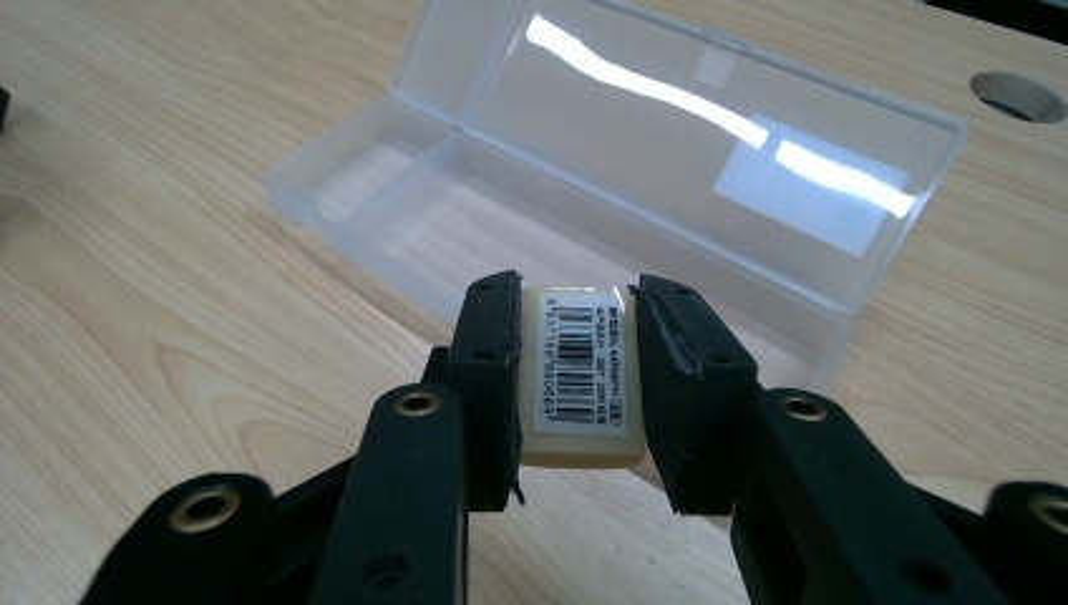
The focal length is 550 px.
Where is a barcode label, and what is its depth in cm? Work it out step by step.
Position in the image: (580, 386)
Opposite edges: (537, 363), (623, 363)
Size in the image = 623 - 537 = 86 px
Actual size: about 1.5 cm
Depth = focal length * actual size / size in the image = 550 * 1.5 / 86 = 9.6 cm
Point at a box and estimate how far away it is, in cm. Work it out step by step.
Position in the image: (590, 147)
Opposite edges: (366, 108), (884, 267)
Size in the image = sqrt((884 - 366)^2 + (267 - 108)^2) = 542 px
Actual size: about 22.9 cm
Depth = focal length * actual size / size in the image = 550 * 22.9 / 542 = 23.2 cm
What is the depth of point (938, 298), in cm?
21.4
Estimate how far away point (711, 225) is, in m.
0.205
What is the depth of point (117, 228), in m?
0.216
